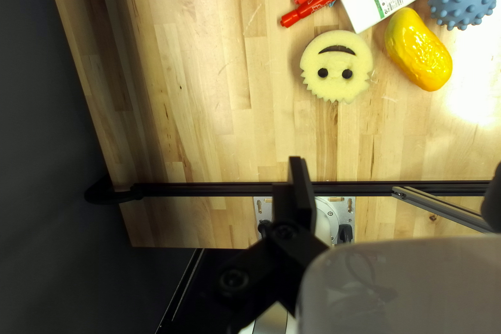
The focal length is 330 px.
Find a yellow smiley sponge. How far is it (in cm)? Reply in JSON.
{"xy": [336, 59], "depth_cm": 46.6}
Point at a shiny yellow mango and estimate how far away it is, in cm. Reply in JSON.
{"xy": [419, 53], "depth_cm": 43.7}
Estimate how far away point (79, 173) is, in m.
0.607
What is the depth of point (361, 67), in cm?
46.3
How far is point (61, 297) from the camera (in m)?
0.567
